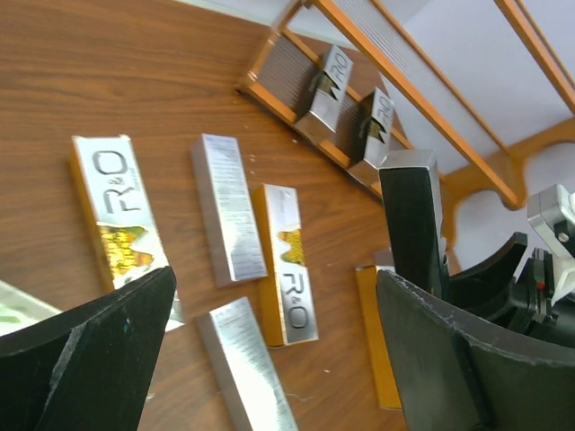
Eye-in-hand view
Find the distance between the surface at (105, 189) and the camera. (Unit: mm) Roughly is fine.
=> 304
From the camera, how far is the surface at (202, 361)? (Unit: mm) Roughly is fine.
=> 345
From the camera, how far is the surface at (555, 342)? (Unit: mm) Roughly is fine.
=> 248
Distance from camera: which is greater, the surface at (22, 58) or the surface at (329, 226)?
=> surface at (329, 226)
What's the camera-distance offset of the surface at (555, 25) beyond the surface at (209, 343)? (Unit: mm) Roughly is fine.
=> 261
